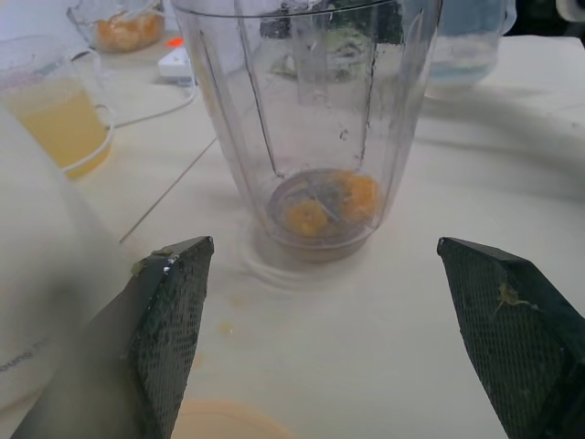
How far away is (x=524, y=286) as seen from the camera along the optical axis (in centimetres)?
6.8

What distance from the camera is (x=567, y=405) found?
57 mm

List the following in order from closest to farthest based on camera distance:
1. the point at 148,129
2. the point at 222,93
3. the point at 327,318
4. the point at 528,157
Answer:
the point at 222,93
the point at 327,318
the point at 528,157
the point at 148,129

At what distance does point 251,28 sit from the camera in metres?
0.129

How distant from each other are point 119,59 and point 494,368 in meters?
0.669

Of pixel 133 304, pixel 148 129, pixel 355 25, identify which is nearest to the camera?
pixel 133 304

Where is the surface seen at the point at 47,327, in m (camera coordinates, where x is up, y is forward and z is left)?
(-0.056, 0.187, 0.126)

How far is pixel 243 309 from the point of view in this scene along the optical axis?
0.230 metres

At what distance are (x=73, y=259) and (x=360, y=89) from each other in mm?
170

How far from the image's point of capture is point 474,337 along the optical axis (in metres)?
0.082

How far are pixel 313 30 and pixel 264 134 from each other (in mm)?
52

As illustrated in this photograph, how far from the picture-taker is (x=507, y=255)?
0.078 metres

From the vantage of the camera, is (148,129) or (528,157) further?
(148,129)

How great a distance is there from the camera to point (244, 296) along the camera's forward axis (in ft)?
0.777

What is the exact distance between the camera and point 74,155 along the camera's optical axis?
13.94 inches

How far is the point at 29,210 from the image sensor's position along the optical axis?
0.171 meters

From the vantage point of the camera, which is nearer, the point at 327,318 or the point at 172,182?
the point at 327,318

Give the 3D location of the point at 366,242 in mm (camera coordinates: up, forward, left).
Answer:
(-16, 258, -54)

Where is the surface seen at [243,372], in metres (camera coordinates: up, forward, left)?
(-0.083, 0.199, 0.026)

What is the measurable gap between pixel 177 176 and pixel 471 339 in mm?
304

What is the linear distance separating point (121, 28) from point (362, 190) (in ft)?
1.826

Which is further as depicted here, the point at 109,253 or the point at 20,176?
the point at 109,253

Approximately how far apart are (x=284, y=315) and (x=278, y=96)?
13.3cm
